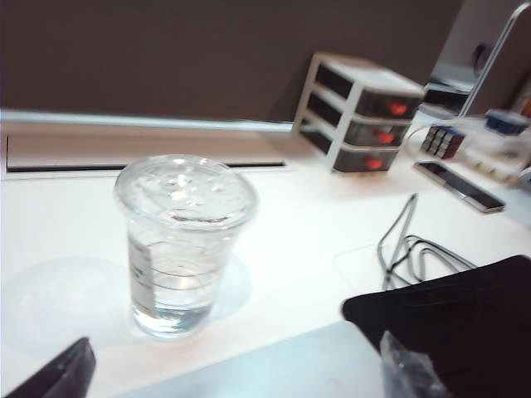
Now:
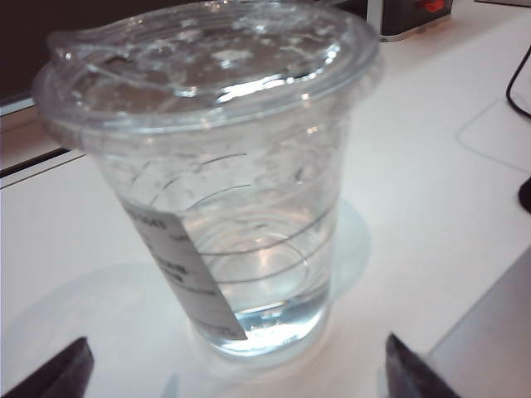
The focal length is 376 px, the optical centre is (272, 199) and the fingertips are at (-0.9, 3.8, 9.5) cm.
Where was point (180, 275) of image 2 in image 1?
[138, 274]
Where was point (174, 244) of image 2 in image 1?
[143, 260]
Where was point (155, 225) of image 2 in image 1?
[139, 250]
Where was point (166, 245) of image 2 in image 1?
[139, 259]
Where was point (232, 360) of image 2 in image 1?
[144, 330]
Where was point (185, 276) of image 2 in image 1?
[140, 275]
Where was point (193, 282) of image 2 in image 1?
[143, 280]
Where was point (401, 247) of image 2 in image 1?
[262, 304]
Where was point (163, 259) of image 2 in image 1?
[134, 264]
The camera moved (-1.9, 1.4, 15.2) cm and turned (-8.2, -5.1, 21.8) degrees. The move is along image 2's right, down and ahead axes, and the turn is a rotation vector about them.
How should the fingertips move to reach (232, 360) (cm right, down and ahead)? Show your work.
Same point in image 1: (144, 330)
Lens distortion: small
With the camera's turn undone = (144, 330) rotated by (8.2, 5.1, -21.8) degrees = (228, 300)
Disparity in y = 300 - 360 = -60 px
Pixels from centre = 300 - 199 = 101 px
Depth = (focal length * move down - pixels from centre * move ahead) / disparity = (376 * 1.4 - 101 * 15.2) / (-60) = (526.4 - 1535.2) / (-60) = -1008.8 / (-60) = 16.8 cm
Right of the camera = (x - centre x) * depth / focal length = (232 - 272) * 16.8 / 376 = -1.8 cm
Down from the camera = (y - centre y) * depth / focal length = (360 - 199) * 16.8 / 376 = 7.2 cm
Offset = (right, down, depth) - fingertips = (-1.8, 7.2, 16.8) - (-0.9, 3.8, 9.5) = (-0.9, 3.4, 7.3) cm
If I closed now, would that point be between the fingertips? no
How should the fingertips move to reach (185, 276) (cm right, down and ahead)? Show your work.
Same point in image 1: (140, 275)
Lens distortion: small, but there's too little parallax to triangulate reliably
Depth by eye: about 11.3 cm
Right of the camera = (x - centre x) * depth / focal length = (185 - 272) * 11.3 / 376 = -2.6 cm
Down from the camera = (y - centre y) * depth / focal length = (276 - 199) * 11.3 / 376 = 2.3 cm
Offset = (right, down, depth) - fingertips = (-2.6, 2.3, 11.3) - (-0.9, 3.8, 9.5) = (-1.7, -1.5, 1.8) cm
If I closed now, would that point be between the fingertips? no
